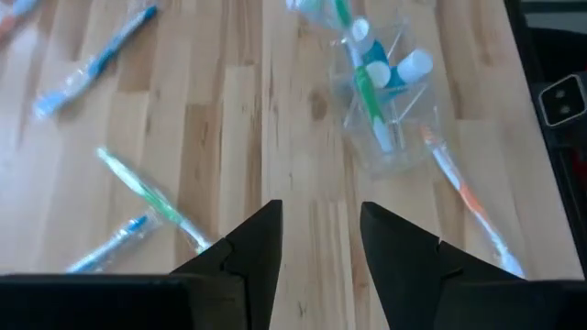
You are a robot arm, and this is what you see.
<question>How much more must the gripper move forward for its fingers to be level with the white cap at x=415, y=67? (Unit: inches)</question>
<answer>Close to 6.4 inches.</answer>
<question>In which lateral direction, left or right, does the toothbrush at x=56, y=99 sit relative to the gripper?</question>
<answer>I'd say left.</answer>
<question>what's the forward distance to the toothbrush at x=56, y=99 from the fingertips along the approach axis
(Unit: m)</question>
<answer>0.241 metres forward.</answer>
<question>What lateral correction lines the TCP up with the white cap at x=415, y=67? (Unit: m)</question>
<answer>Something like 0.088 metres right.</answer>
